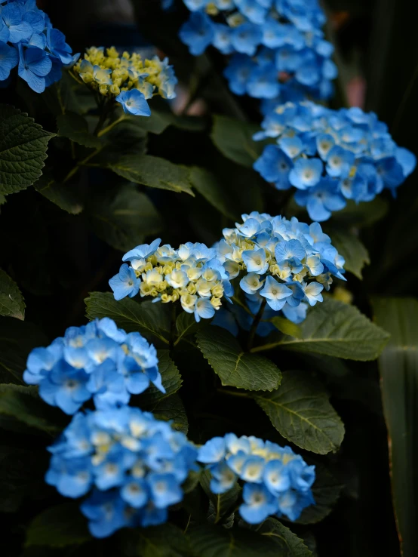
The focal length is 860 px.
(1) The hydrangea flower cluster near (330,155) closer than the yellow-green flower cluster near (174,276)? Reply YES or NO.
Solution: NO
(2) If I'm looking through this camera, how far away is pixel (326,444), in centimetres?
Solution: 68.9 centimetres
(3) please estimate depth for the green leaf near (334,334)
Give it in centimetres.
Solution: 76.3 centimetres
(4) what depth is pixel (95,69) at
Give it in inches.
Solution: 27.8 inches
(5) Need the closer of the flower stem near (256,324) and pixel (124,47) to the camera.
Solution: The flower stem near (256,324)
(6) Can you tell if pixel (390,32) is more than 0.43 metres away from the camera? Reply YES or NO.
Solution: YES
